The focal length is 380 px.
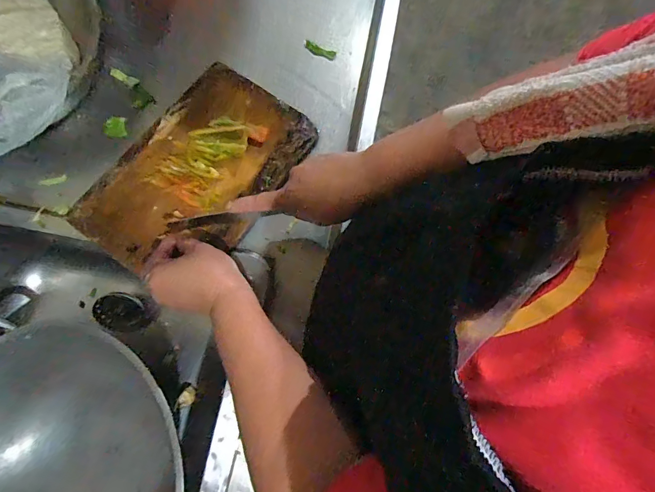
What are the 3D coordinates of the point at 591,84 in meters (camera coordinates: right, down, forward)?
(0.132, -0.081, 0.191)

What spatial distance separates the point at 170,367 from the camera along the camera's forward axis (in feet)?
2.073

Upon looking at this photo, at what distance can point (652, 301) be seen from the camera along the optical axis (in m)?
0.139

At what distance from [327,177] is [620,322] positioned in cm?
30.1

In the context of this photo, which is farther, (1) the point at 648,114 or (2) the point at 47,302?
(2) the point at 47,302

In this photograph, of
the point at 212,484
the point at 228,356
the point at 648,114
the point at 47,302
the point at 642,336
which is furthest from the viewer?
the point at 47,302

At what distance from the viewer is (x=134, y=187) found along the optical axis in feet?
1.639

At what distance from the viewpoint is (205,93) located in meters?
0.537

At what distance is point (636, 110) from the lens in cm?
17.6

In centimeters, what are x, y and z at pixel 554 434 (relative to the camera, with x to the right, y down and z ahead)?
(8.5, 7.1, 14.3)

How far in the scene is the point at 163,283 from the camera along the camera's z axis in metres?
0.395

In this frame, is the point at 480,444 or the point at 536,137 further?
the point at 536,137

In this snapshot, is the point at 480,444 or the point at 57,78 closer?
the point at 480,444

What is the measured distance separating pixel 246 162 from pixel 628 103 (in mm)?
424

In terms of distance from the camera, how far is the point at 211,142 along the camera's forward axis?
1.698 ft

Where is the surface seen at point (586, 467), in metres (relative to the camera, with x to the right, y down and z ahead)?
(0.089, 0.077, 0.131)

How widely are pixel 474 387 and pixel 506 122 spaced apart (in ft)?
0.518

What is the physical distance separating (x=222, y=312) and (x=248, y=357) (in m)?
0.057

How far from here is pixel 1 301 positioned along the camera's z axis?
0.614 meters

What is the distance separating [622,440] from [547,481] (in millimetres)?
29

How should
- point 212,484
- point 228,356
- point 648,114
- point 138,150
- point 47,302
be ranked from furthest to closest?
point 47,302
point 138,150
point 212,484
point 228,356
point 648,114

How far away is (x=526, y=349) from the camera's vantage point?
167 millimetres

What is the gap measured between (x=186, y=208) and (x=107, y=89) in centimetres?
23.5
